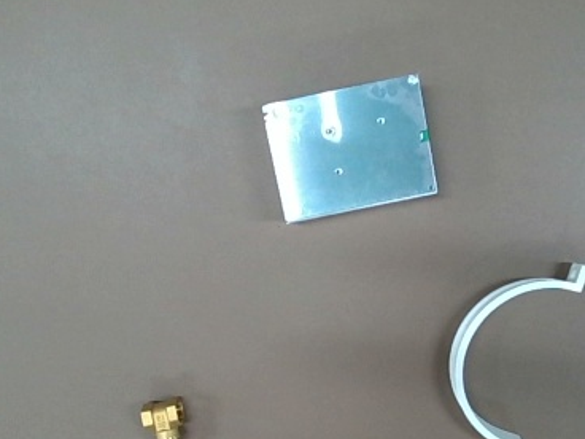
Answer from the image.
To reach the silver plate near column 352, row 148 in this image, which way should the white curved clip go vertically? up
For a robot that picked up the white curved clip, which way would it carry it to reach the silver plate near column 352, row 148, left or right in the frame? left
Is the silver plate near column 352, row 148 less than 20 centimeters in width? yes
